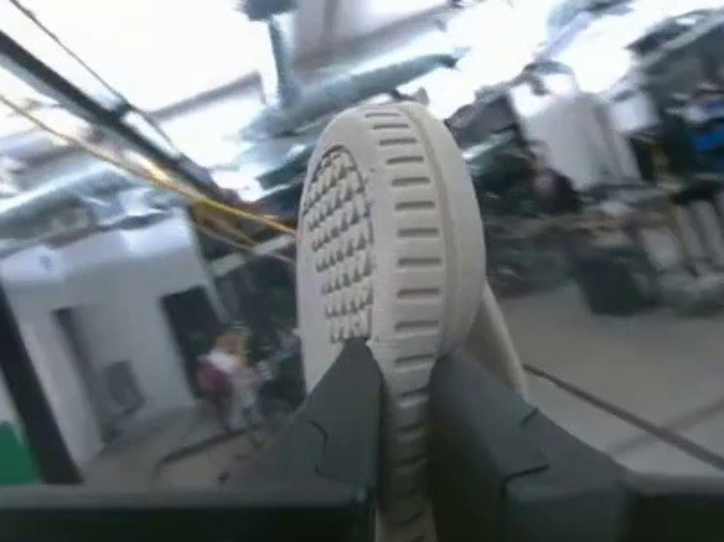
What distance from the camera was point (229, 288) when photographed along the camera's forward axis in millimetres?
5792

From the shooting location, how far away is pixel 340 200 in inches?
4.32

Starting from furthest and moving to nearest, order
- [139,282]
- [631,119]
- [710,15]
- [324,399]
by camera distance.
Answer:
[139,282], [631,119], [710,15], [324,399]

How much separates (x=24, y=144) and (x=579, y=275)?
5191 mm

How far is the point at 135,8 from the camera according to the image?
334.1cm

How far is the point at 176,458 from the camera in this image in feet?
17.89

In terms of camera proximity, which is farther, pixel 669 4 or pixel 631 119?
pixel 631 119

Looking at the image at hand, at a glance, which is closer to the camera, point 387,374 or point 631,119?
point 387,374

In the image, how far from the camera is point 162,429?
6.09 m

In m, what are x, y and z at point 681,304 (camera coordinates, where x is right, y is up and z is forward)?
(2.737, -0.284, 5.049)

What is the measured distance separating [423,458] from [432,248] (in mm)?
32

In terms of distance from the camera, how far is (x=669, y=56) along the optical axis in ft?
16.69

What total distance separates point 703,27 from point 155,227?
5325 mm

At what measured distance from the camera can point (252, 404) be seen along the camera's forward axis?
5.34 metres

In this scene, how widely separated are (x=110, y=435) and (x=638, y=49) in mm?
6340

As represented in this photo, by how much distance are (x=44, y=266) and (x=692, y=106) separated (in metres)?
6.25

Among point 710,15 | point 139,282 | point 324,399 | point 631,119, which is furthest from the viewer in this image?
point 139,282

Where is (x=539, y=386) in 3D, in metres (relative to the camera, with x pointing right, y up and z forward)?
(1.362, -0.889, 4.525)

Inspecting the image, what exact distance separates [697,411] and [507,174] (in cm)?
346.9

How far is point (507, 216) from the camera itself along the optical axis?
20.538ft

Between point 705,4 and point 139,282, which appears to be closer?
point 705,4

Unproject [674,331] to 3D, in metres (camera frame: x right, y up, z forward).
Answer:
(2.423, -0.466, 4.575)

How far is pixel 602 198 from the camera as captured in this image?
18.730 ft
